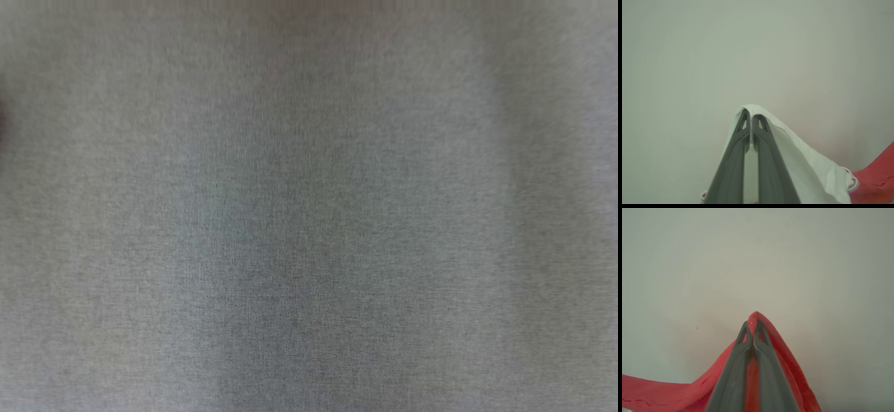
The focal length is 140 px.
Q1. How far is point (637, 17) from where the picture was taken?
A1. 10.7 inches

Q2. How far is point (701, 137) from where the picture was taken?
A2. 12.7 inches

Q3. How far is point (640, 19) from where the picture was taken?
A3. 10.8 inches

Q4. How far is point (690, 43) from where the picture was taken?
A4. 12.6 inches

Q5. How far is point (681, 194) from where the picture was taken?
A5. 12.0 inches

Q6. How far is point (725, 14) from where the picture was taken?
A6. 13.5 inches

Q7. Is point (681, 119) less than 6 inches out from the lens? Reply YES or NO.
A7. NO

